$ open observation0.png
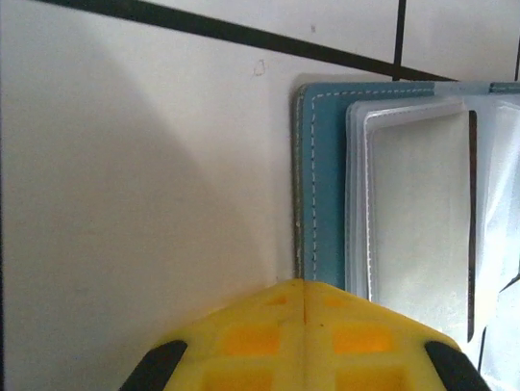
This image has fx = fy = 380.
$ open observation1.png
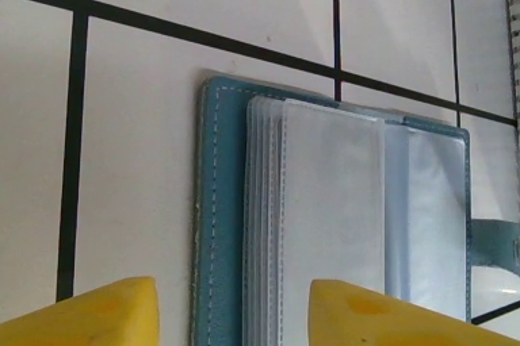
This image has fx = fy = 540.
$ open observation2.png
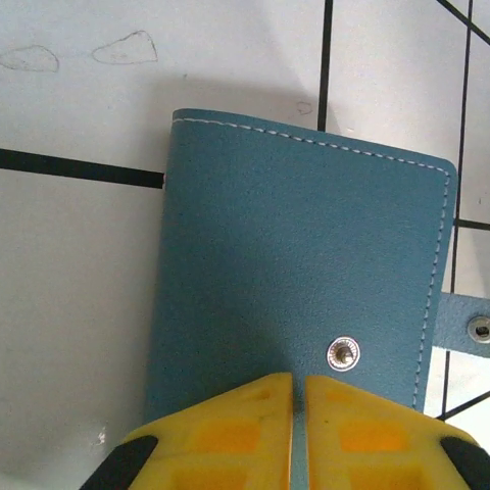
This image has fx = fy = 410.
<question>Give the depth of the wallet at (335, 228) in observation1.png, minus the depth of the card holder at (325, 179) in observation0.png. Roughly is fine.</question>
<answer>6 centimetres.</answer>
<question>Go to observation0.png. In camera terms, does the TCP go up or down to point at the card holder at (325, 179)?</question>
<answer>Up.</answer>
